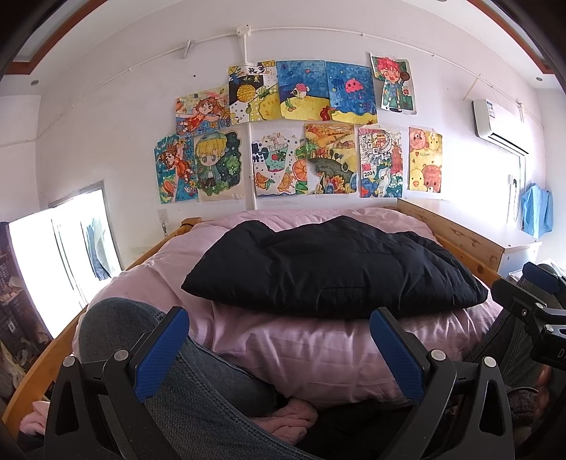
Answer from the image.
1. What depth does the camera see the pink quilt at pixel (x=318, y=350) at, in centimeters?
28.6
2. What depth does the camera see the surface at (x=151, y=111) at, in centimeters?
91.6
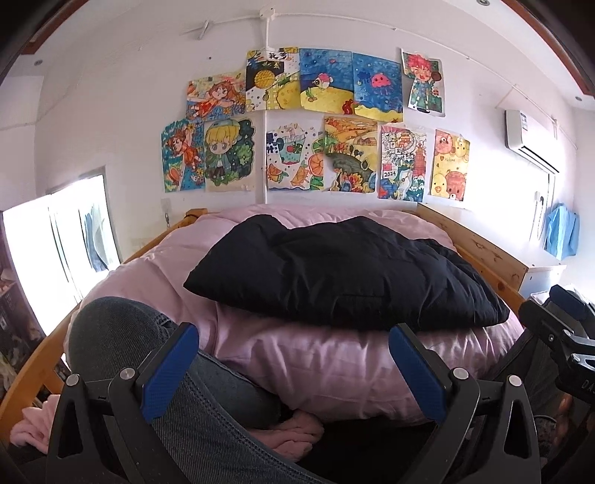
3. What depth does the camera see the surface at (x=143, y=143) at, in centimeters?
94.0
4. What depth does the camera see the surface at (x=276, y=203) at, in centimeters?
106.3
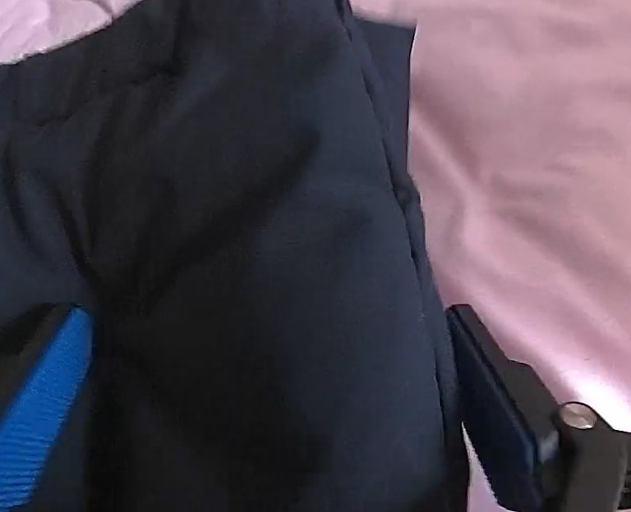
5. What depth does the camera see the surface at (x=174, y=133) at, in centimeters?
11.2
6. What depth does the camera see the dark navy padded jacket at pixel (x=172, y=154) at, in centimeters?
11.0
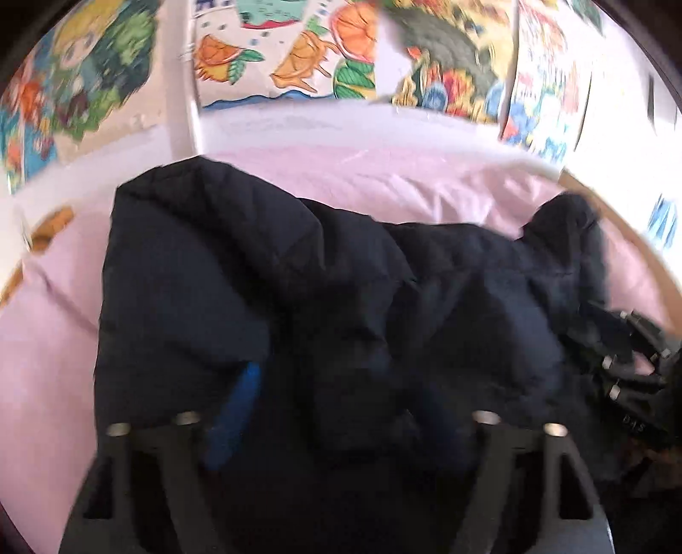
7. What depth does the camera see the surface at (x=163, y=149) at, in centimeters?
30.1
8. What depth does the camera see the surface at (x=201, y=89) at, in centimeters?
24.8
